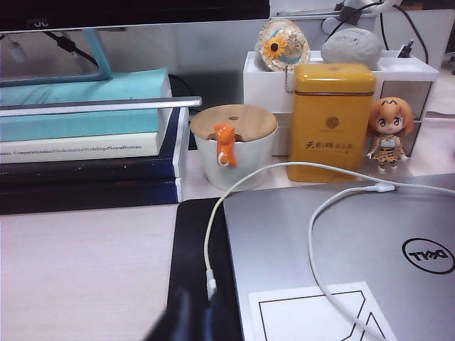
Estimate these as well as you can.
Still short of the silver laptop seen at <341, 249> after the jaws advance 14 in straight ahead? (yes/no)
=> No
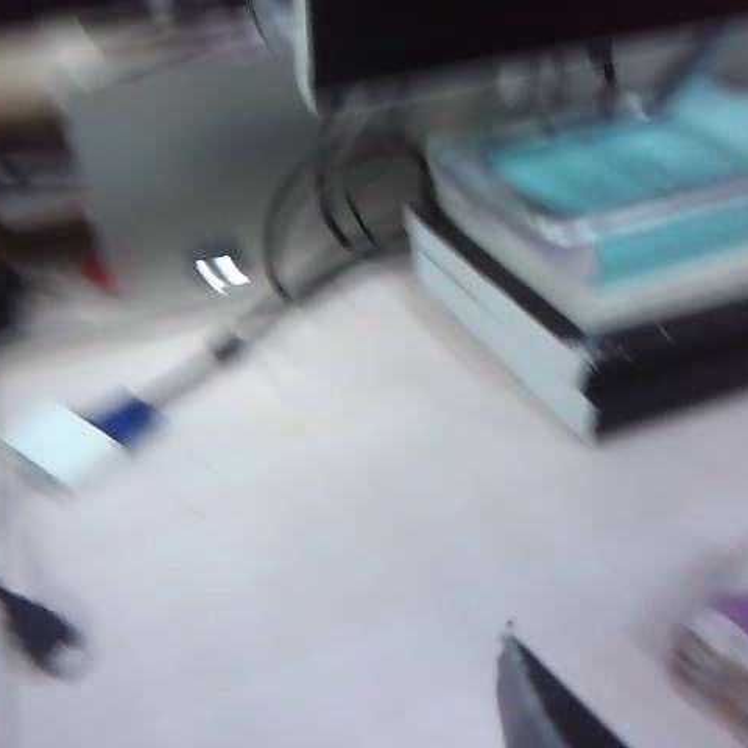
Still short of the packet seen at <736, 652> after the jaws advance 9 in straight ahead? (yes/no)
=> No
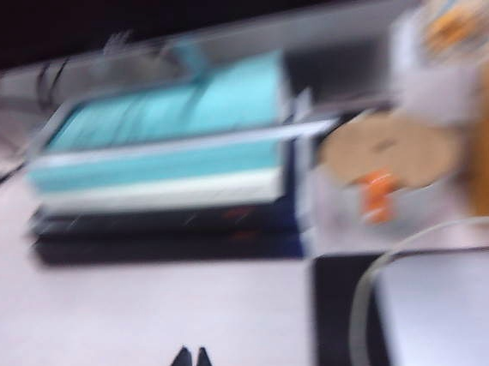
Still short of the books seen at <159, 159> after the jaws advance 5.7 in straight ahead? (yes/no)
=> Yes
